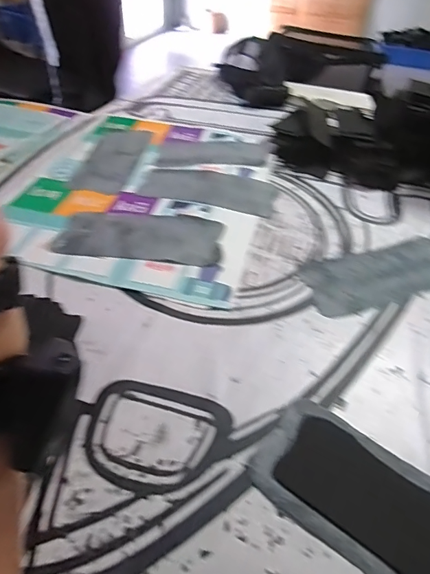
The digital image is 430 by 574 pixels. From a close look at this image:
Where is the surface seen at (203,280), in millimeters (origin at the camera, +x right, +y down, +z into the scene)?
(-14, -11, 554)

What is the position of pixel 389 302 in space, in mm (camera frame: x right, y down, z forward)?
(220, 18, 533)

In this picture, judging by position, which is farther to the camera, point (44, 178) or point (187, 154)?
point (187, 154)

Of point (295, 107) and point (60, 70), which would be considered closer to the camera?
point (295, 107)

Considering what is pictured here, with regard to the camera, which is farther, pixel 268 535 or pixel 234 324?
pixel 234 324

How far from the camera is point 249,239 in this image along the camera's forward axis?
613 millimetres

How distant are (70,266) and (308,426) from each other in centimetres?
34.8

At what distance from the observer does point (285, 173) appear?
2.447ft

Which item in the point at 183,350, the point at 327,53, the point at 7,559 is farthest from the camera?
the point at 327,53

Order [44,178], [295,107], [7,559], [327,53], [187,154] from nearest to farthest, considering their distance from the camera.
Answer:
[7,559] < [44,178] < [187,154] < [295,107] < [327,53]

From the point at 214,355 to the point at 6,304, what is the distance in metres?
0.259

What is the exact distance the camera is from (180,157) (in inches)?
30.23

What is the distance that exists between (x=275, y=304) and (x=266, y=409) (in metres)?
0.135

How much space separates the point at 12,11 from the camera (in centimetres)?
219.5

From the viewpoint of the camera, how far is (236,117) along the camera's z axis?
89.6 cm

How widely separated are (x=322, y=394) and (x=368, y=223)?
12.69 inches

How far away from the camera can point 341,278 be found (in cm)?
56.2

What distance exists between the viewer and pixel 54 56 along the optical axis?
157.8 cm

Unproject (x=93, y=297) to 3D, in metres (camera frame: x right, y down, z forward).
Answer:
(-0.147, 0.010, 0.534)

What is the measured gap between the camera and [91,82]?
174.5 cm

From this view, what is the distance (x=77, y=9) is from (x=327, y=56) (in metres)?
0.980

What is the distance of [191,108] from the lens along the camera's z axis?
943 mm

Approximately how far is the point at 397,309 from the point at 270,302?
157 mm
